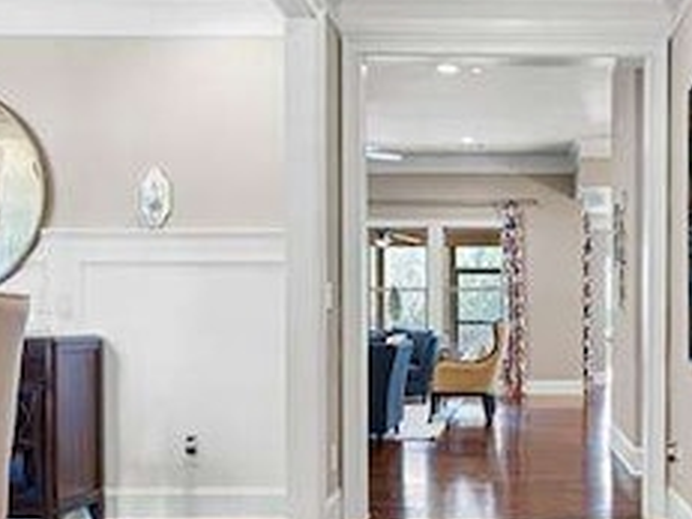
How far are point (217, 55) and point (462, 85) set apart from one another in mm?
3000

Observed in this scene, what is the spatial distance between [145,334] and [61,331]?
1.25 ft

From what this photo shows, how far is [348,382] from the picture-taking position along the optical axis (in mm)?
4305

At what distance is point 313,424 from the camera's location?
3.83 m

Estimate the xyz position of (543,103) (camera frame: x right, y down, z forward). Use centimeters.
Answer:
(171, -133, 756)

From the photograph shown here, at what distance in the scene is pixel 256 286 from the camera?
451 cm

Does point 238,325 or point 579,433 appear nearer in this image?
point 238,325

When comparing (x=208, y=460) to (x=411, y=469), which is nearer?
(x=208, y=460)

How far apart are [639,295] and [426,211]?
5932mm

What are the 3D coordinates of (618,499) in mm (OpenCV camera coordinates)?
(1429, 1262, 4454)

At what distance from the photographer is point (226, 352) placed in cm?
451

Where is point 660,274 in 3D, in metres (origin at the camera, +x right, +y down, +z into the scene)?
(1.48, 0.07, 4.03)

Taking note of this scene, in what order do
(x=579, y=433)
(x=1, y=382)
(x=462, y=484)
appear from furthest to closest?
(x=579, y=433), (x=462, y=484), (x=1, y=382)

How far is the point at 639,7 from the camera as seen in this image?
4053 millimetres

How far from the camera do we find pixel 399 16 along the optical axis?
4.24 meters

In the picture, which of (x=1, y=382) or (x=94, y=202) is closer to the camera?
(x=1, y=382)

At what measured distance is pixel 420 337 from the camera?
8050mm

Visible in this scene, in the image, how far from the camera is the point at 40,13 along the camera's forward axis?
15.4ft

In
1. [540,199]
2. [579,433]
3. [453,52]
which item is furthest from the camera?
[540,199]

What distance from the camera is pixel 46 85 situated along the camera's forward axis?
471 centimetres

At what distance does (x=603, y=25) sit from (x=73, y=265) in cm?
276

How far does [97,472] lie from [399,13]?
256cm

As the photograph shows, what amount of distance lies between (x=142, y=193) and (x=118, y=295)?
503mm
